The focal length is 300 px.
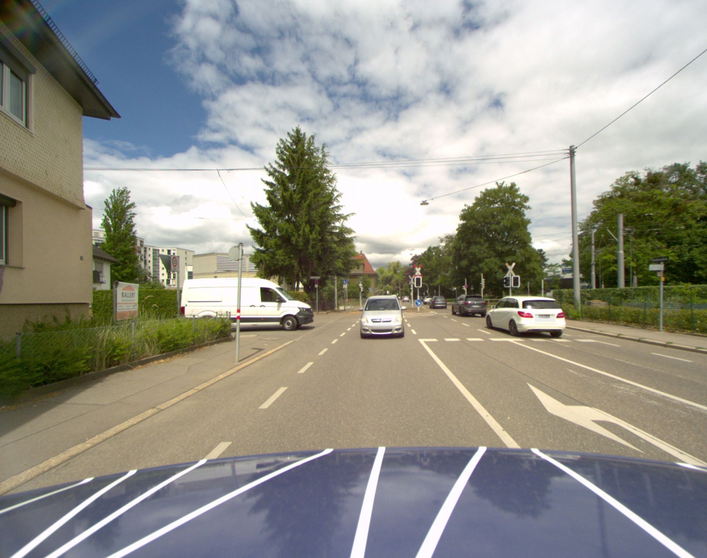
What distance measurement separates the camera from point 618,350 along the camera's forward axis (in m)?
8.33

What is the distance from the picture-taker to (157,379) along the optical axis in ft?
20.9

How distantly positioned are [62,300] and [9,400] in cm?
479

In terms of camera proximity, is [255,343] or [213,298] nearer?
[255,343]

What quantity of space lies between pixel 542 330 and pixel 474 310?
1014 centimetres

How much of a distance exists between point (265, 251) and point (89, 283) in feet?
54.2

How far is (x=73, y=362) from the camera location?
534 cm

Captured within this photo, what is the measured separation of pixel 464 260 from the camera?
139ft

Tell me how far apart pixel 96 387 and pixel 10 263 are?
356cm

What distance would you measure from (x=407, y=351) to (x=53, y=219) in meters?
9.57

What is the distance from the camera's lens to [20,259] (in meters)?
7.03

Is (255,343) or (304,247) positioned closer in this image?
(255,343)

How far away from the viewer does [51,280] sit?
313 inches

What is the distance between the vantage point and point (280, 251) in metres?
24.5

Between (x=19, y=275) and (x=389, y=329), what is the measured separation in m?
9.54

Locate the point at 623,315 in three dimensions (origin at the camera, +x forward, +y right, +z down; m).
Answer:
(12.93, 12.93, 1.70)

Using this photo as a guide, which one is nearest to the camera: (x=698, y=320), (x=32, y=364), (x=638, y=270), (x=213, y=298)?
(x=32, y=364)

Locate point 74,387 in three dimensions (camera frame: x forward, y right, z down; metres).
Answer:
(5.41, -4.65, 1.84)

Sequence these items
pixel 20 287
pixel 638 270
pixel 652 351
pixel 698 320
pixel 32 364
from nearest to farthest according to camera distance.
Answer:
pixel 32 364
pixel 20 287
pixel 652 351
pixel 698 320
pixel 638 270

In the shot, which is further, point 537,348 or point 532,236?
point 532,236

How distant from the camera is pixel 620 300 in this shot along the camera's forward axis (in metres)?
19.6

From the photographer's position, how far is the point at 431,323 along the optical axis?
16660 mm

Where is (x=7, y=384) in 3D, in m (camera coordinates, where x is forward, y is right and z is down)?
(4.35, -4.56, 1.42)
